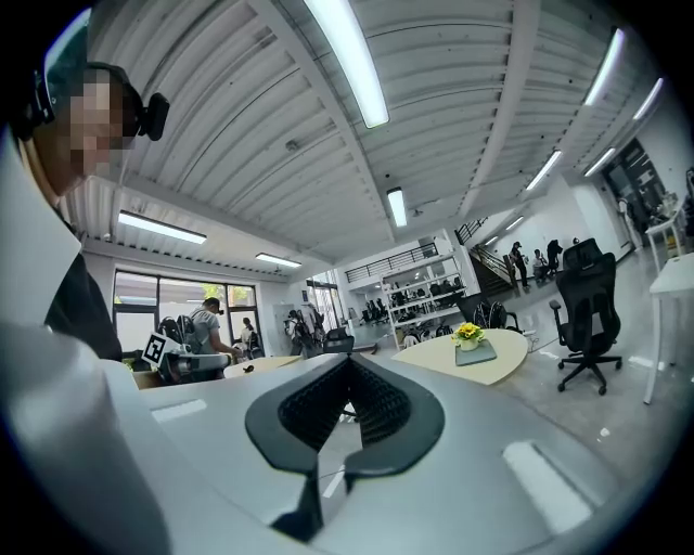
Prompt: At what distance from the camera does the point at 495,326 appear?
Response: roughly 1.41m

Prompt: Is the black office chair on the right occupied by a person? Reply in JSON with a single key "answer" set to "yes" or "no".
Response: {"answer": "no"}

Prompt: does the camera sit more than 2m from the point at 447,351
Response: no

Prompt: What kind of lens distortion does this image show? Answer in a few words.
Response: Strong fisheye distortion with dark corners

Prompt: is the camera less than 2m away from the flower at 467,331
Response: yes

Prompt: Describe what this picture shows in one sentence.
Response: A wide view from a gripper with dark jaws shows a large white indoor workspace with tables, black office chairs, a staircase and several people, including one close by on the left wearing head-mounted gear.

